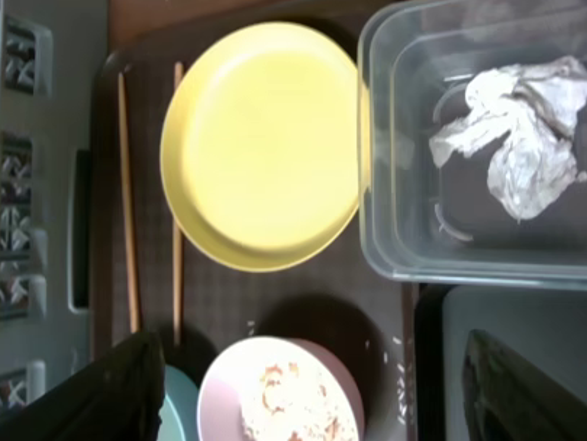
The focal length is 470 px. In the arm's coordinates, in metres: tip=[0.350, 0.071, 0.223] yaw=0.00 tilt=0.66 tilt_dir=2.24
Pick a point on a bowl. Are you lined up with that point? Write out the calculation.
Bowl: pixel (239, 366)
Spot straight below the gripper: (464, 278)
Offset right in the image ~ -0.152 m
Offset up in the image ~ -0.067 m
Image right, in the arm's axes = (cos(yaw), sin(yaw)) = (cos(0.00), sin(0.00)) = (1.000, 0.000)
Image up, in the arm's axes = (-sin(yaw), cos(yaw)) = (0.000, 1.000)
Move = offset right * image right + offset up * image up = -0.152 * (1.000, 0.000) + (-0.067) * (0.000, 1.000) = (-0.152, -0.067) m
New position = tip + move = (0.350, 0.071) + (-0.152, -0.067) = (0.198, 0.004) m
Length of the move = sqrt((-0.152)**2 + (-0.067)**2) = 0.166 m
Lined up (within 0.02 m)? 0.166 >= 0.02, so no
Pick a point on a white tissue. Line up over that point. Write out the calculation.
White tissue: pixel (525, 99)
Spot straight below the gripper: (464, 278)
Offset right in the image ~ 0.039 m
Offset up in the image ~ 0.104 m
Image right, in the arm's axes = (cos(yaw), sin(yaw)) = (cos(0.00), sin(0.00)) = (1.000, 0.000)
Image up, in the arm's axes = (-sin(yaw), cos(yaw)) = (0.000, 1.000)
Move = offset right * image right + offset up * image up = 0.039 * (1.000, 0.000) + 0.104 * (0.000, 1.000) = (0.039, 0.104) m
New position = tip + move = (0.350, 0.071) + (0.039, 0.104) = (0.389, 0.175) m
Length of the move = sqrt(0.039**2 + 0.104**2) = 0.111 m
Lined up to begin with (within 0.02 m)? 0.111 >= 0.02, so no
